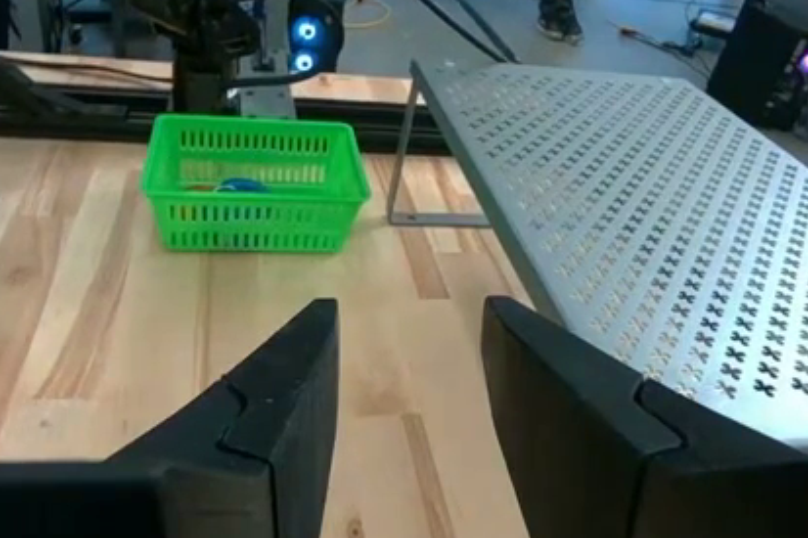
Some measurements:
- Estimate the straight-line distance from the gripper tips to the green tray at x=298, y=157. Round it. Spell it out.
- Seventeen inches
